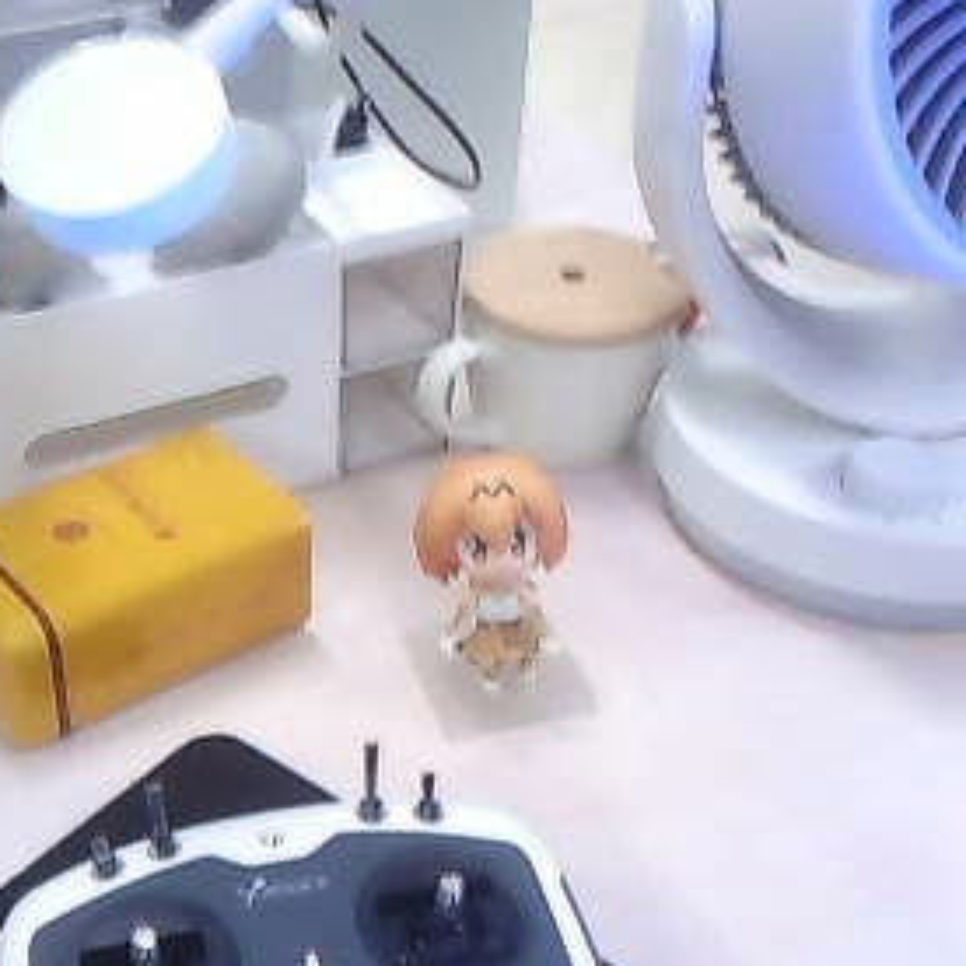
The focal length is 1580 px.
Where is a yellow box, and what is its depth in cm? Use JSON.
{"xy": [110, 582], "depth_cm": 58.4}
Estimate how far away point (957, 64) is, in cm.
52.6
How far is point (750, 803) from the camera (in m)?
0.582
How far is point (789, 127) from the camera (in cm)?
55.7
